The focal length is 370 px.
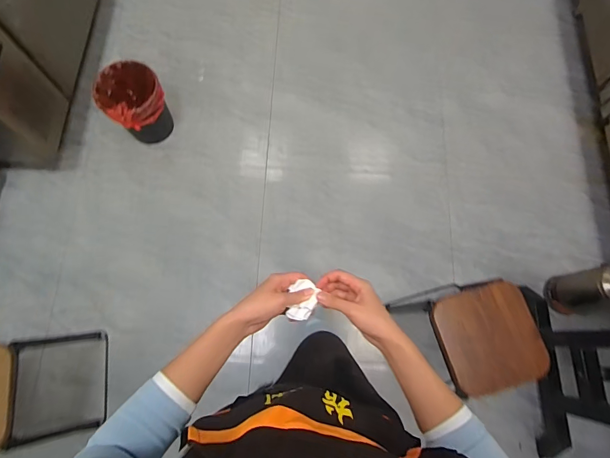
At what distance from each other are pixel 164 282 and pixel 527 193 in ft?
5.135

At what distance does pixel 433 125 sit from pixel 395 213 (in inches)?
17.59

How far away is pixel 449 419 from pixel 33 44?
1.686 m

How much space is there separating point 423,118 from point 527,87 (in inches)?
18.80

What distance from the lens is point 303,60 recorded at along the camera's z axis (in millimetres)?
1811

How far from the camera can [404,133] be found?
167.4 cm

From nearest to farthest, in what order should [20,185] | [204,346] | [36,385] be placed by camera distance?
1. [204,346]
2. [36,385]
3. [20,185]

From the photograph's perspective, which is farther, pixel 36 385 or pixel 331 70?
pixel 331 70

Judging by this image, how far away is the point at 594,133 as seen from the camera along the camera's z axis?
154.9 centimetres

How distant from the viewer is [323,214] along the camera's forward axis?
1610 millimetres

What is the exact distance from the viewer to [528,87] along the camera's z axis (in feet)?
5.457

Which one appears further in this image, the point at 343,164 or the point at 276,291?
the point at 343,164

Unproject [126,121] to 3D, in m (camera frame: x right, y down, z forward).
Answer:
(-0.669, -0.403, 1.400)

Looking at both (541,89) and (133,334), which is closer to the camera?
(133,334)

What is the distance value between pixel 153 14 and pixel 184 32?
0.627 ft

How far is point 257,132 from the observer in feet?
5.376

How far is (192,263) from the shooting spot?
1.539m

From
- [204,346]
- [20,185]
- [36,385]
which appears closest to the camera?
[204,346]

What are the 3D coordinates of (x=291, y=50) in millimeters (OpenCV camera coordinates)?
(-67, -869, 1813)

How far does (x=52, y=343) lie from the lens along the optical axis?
1406mm

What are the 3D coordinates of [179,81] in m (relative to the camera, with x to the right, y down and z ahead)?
(-0.574, -0.678, 1.710)

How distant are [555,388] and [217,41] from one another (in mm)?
1986

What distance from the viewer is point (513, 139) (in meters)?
1.647
